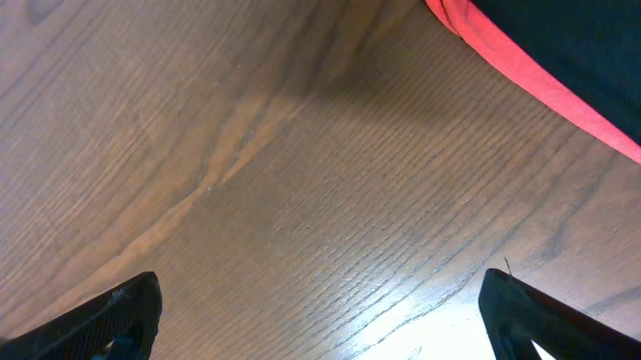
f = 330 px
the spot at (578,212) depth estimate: 19.4cm
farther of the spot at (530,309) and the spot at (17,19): the spot at (17,19)
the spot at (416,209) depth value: 22.0cm
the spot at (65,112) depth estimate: 30.1cm
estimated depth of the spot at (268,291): 25.1cm
